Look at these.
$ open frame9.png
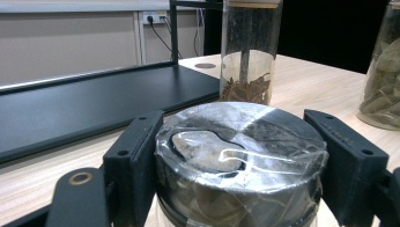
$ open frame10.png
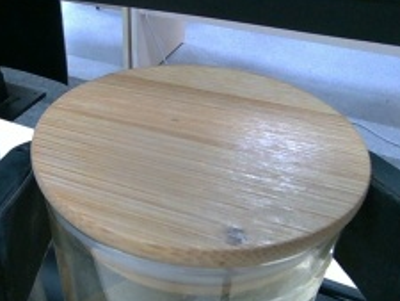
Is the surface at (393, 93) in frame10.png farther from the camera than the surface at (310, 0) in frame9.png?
yep

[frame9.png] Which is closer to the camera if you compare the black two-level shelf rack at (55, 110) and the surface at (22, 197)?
surface at (22, 197)

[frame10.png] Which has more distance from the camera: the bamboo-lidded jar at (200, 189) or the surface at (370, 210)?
surface at (370, 210)

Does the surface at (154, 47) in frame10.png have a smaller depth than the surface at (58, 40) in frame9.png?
nope

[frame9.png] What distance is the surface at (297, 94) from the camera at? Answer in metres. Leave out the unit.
0.41

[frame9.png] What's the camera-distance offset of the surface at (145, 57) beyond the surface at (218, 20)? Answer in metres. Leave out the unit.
0.23

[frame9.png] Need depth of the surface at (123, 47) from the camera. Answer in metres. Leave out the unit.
1.67

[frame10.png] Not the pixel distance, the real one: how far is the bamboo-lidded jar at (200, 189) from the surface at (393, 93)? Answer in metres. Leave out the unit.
1.98

